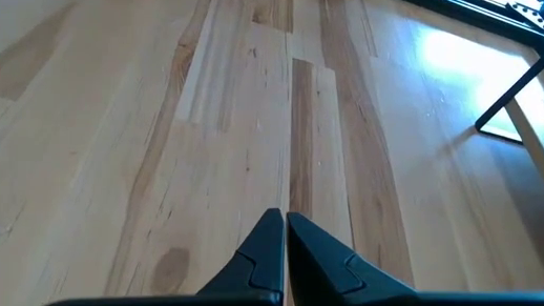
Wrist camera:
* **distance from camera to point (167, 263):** 0.18 metres
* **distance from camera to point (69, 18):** 0.27 metres
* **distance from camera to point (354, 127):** 0.30 metres
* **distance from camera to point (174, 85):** 0.26 metres
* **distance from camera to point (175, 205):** 0.20 metres
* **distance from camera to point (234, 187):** 0.22 metres
